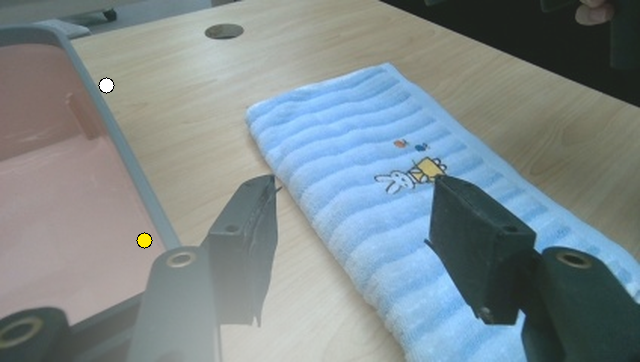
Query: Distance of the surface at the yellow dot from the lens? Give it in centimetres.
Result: 20.6 cm
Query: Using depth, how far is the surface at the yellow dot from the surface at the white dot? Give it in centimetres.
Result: 21.3 cm
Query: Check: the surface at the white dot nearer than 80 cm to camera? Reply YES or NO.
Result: YES
